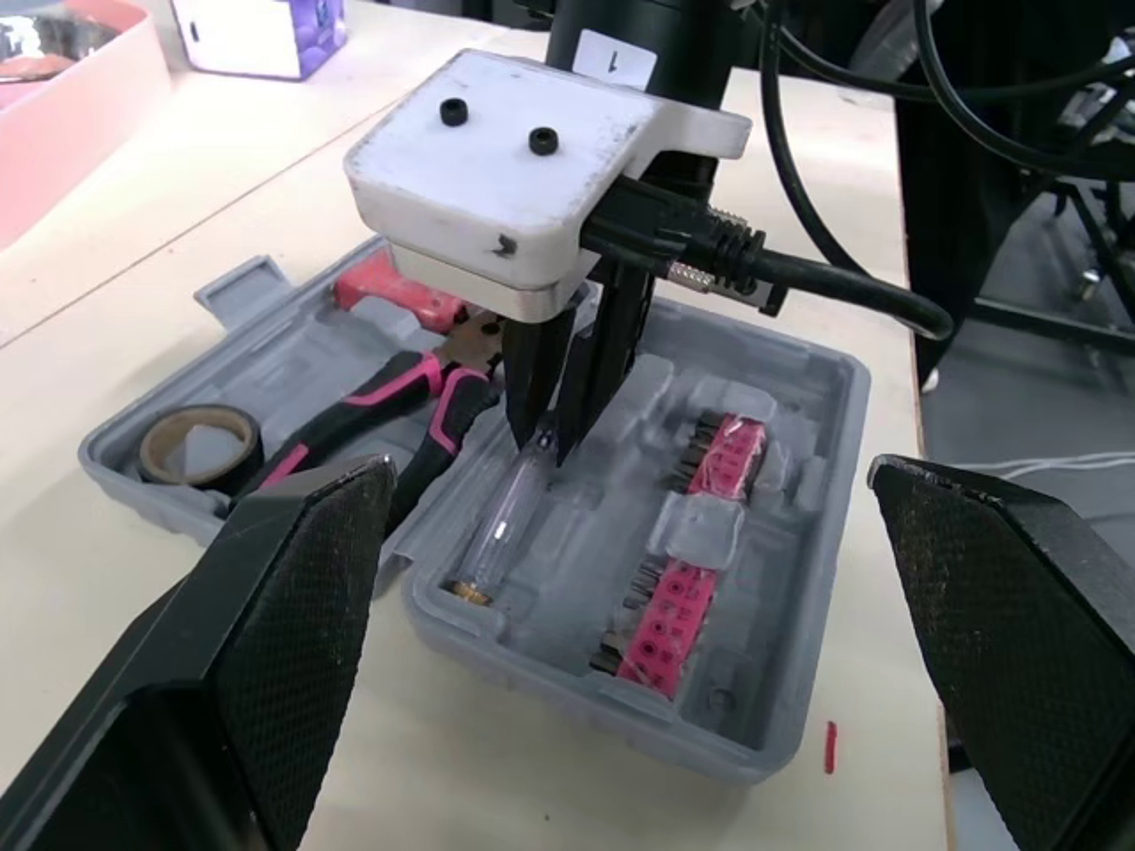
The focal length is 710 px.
What distance is the tape roll at (164,438) from the camera at? (in cm) A rough figure will do. Tell me briefly.
Looks like 25 centimeters.
8 centimeters of clearance, enough for the tape roll at (164,438)?
yes
